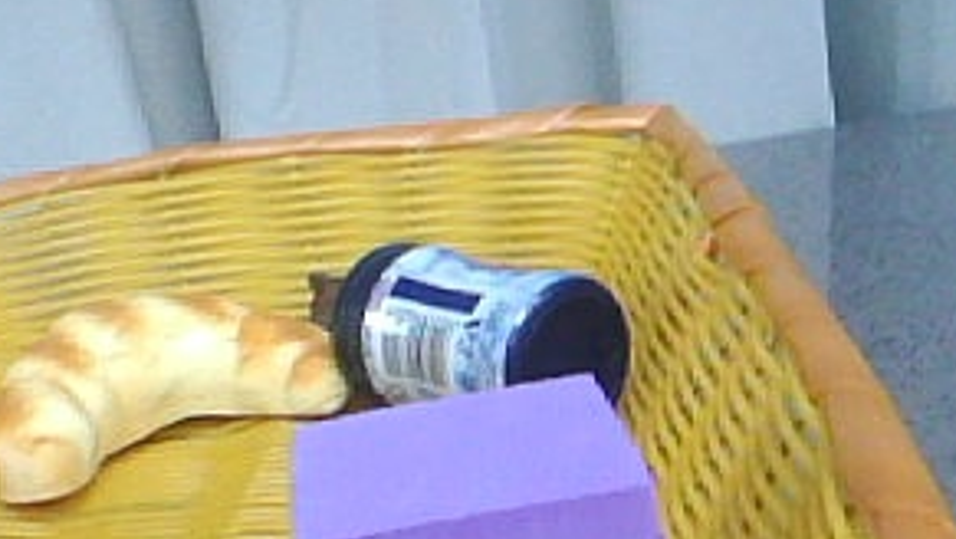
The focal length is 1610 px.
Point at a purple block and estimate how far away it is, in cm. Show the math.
Location: (474, 511)
Opposite edges: (296, 527), (652, 488)
Size in pixels = sqrt((652 - 296)^2 + (527 - 488)^2) = 358 px
Real size ≈ 5.9 cm
Distance = focal length * real size / size in pixels = 1610 * 5.9 / 358 = 26.5 cm
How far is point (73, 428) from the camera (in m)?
0.446
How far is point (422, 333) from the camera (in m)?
0.442
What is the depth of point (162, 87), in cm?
74.1
